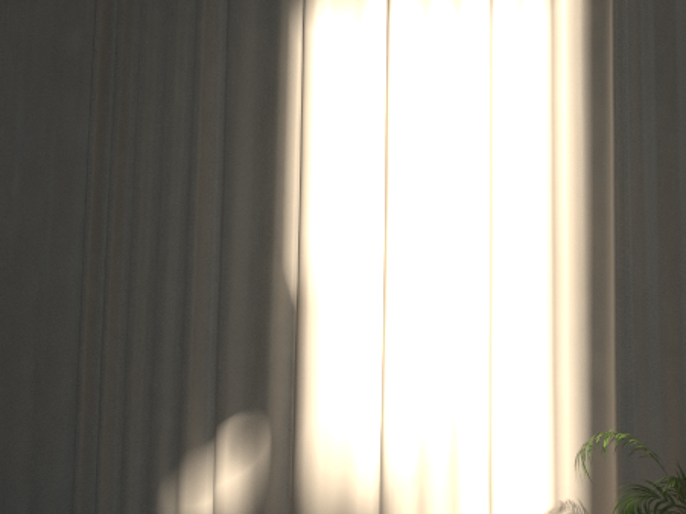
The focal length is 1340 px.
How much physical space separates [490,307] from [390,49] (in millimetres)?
1736

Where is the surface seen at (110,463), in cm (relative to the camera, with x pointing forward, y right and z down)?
(866, -151, 134)

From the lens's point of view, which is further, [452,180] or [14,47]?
[14,47]

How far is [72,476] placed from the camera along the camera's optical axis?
880 centimetres

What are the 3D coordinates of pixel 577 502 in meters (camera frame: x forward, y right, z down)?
(7.45, 1.32, 1.39)

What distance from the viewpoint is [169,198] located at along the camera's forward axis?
8.77m

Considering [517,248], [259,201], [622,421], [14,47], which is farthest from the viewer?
[14,47]

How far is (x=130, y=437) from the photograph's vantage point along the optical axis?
8603 millimetres

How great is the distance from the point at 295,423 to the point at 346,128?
1865 millimetres

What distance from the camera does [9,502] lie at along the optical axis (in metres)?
8.89

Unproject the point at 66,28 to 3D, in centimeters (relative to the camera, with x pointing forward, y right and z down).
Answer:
(933, -190, -157)

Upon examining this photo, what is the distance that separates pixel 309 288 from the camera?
27.1 feet

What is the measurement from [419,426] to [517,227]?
1.32 meters

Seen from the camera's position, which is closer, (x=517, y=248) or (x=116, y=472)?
(x=517, y=248)

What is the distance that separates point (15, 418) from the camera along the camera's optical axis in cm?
898

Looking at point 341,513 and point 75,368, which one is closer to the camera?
point 341,513

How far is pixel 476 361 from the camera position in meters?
7.85

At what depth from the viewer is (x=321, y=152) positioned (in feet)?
27.6

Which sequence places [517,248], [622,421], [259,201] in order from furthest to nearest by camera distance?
[259,201]
[517,248]
[622,421]

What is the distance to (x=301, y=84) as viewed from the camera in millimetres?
8637

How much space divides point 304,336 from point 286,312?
266 millimetres

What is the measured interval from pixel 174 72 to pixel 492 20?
2.17m

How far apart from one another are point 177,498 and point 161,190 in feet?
6.58
